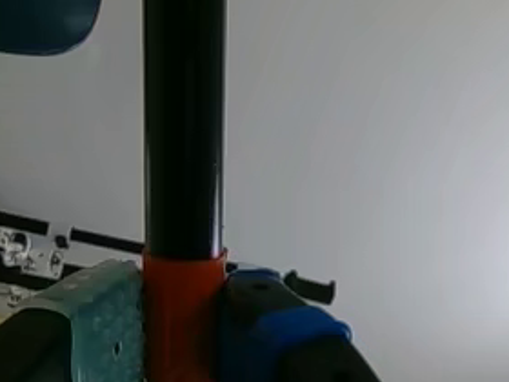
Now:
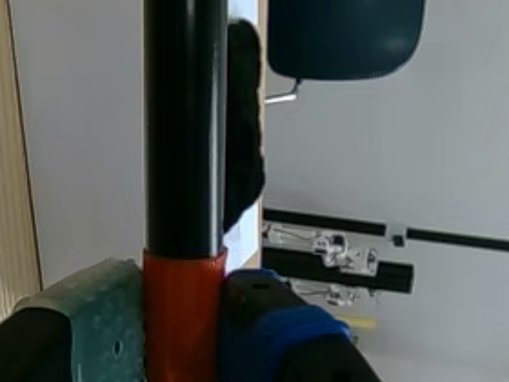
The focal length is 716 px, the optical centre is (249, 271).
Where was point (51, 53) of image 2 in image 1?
out of view
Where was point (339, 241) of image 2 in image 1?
[20, 239]
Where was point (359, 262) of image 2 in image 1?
[41, 264]
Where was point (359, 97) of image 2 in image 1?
[45, 83]
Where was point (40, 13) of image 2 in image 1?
out of view
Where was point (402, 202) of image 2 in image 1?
[91, 204]
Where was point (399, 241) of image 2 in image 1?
[62, 242]
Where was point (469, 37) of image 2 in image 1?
hidden
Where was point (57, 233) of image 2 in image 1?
out of view
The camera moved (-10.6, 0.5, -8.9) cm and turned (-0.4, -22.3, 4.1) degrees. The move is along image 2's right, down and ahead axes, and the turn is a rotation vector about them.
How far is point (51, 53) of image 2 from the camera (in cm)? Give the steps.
Match in image 1: out of view, so can't triangulate
Depth ≈ 30.4 cm
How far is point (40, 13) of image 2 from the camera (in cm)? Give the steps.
Match in image 1: out of view, so can't triangulate
Depth ≈ 29.9 cm
